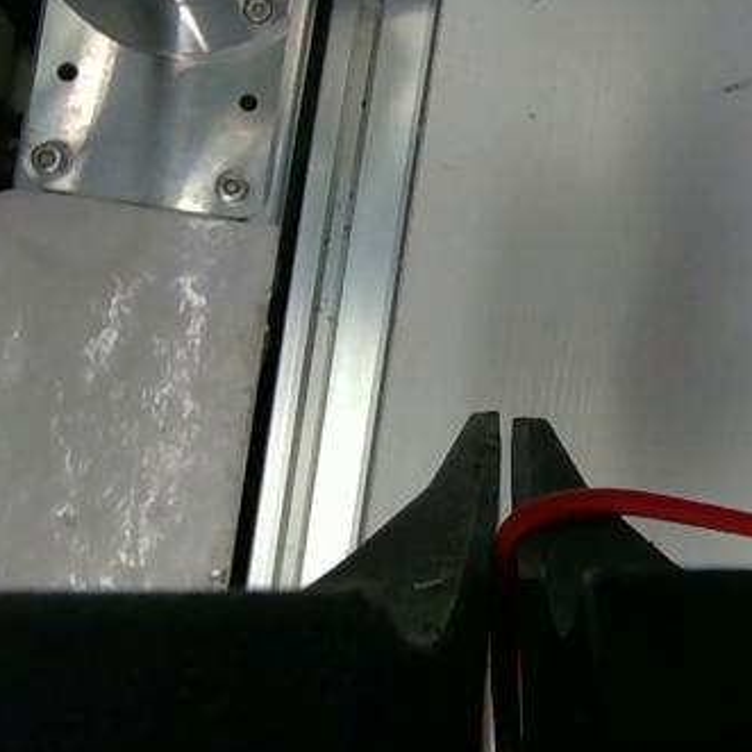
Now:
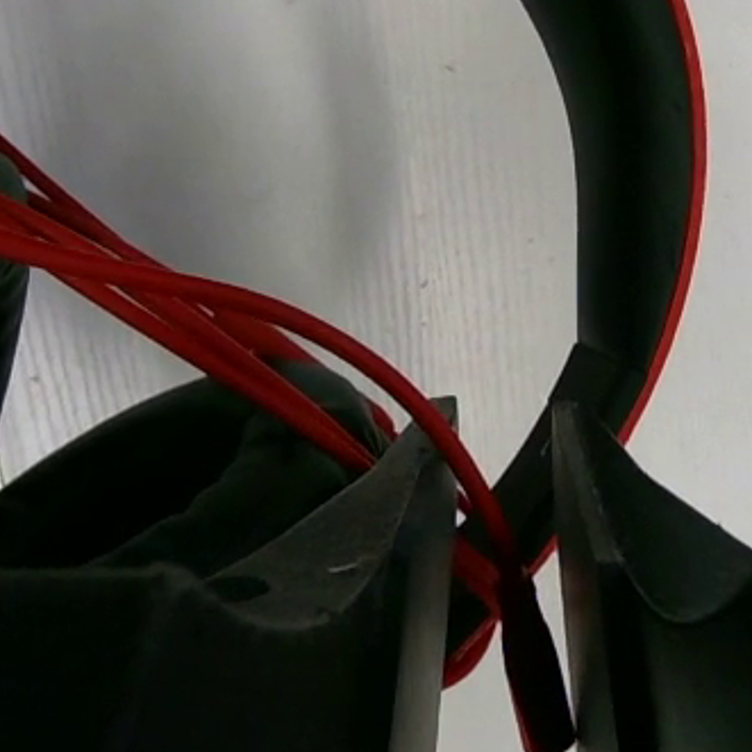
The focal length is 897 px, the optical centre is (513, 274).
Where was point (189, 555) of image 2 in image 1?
on the gripper
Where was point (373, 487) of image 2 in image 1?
on the gripper
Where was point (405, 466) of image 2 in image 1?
on the gripper
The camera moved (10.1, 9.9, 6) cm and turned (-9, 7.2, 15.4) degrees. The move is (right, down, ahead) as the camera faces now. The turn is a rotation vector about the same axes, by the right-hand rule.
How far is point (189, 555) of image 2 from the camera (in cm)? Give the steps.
Same point in image 1: it moves with the camera, so can't triangulate
Depth ≈ 12.6 cm
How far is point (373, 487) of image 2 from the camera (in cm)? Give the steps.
Same point in image 1: it moves with the camera, so can't triangulate
Depth ≈ 10.6 cm
